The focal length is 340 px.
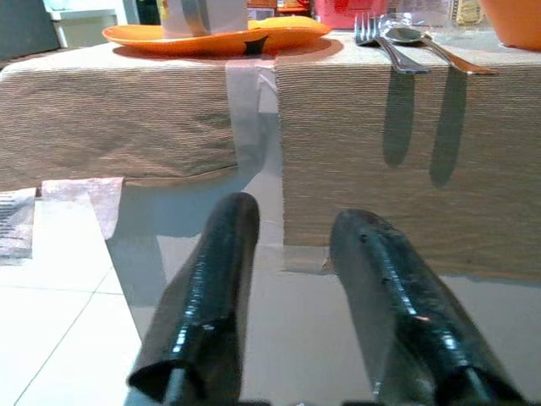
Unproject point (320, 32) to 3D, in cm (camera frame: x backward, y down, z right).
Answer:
(-30.2, -15.0, 4.6)

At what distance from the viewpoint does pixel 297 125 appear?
0.278 meters

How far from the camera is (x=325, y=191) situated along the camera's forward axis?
1.035 ft

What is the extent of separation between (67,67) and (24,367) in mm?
965

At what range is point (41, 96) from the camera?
0.282 metres

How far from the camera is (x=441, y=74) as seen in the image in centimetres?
24.5

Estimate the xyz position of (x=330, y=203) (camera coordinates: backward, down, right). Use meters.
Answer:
(-0.323, 0.002, 0.058)

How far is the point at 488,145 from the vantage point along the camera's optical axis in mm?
270

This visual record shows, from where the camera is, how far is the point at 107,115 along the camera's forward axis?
284 millimetres

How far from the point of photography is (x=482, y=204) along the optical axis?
11.93 inches

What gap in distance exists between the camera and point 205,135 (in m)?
0.284

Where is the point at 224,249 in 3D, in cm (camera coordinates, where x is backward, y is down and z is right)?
(-6.8, 1.0, -0.9)

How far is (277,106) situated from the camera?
10.68 inches

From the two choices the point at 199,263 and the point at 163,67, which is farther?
the point at 163,67

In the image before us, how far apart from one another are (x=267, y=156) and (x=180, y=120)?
8.1 cm

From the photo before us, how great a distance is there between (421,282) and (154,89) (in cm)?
26.0

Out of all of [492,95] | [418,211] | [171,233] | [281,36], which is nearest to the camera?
[492,95]

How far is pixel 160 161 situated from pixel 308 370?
364 millimetres

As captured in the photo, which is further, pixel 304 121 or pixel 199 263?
pixel 304 121

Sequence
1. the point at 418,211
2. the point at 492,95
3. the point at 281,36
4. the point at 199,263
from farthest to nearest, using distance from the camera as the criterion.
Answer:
the point at 418,211
the point at 281,36
the point at 492,95
the point at 199,263

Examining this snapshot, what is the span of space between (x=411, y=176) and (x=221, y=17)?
21.3 centimetres

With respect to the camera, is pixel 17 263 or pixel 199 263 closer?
pixel 199 263

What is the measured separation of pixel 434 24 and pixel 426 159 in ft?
1.282
